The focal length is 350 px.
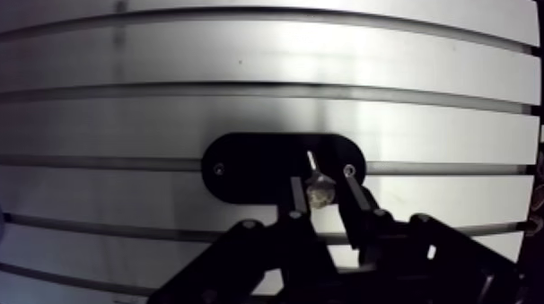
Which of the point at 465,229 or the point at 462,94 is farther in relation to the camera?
the point at 465,229

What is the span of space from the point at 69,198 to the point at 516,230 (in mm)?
367

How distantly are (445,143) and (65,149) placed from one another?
10.77 inches

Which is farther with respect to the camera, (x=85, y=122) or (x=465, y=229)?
(x=465, y=229)

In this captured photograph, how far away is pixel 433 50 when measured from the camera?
21.5 centimetres

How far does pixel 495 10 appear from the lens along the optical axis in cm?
21.1

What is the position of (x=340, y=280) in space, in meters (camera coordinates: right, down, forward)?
(0.020, 0.037, 0.094)

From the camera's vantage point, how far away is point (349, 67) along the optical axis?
0.215 m

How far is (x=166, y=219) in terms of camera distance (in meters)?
0.226

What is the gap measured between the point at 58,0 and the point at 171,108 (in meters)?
0.126

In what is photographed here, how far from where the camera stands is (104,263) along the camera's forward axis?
0.230m

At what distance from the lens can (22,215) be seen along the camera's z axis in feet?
0.748

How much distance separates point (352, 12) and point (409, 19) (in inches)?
1.66

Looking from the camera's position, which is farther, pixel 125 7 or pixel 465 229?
pixel 465 229

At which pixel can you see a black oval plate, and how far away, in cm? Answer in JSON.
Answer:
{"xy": [242, 169], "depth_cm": 21.3}

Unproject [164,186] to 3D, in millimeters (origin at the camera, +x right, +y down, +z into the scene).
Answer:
(-72, 23, 223)

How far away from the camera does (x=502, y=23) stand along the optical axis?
8.38 inches

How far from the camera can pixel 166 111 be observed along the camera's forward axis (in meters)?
0.216
